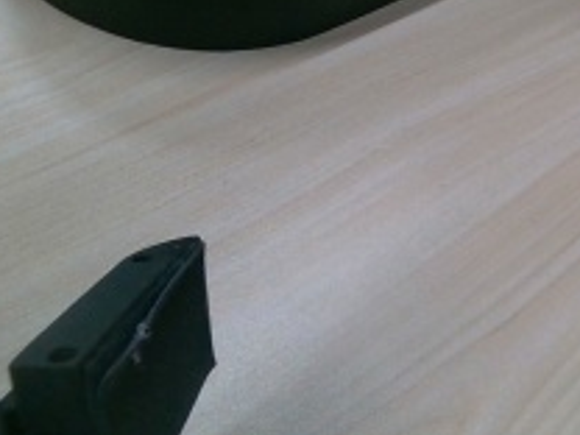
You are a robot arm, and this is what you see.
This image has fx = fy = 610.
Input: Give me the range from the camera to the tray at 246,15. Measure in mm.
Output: About 196 millimetres.
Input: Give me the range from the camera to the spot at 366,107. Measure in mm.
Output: About 200 millimetres.
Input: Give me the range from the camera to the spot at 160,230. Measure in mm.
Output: About 168 millimetres.
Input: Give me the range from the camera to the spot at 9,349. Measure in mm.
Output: About 148 millimetres.
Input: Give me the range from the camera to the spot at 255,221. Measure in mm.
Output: About 172 millimetres.
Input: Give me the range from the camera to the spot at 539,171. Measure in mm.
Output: About 192 millimetres.
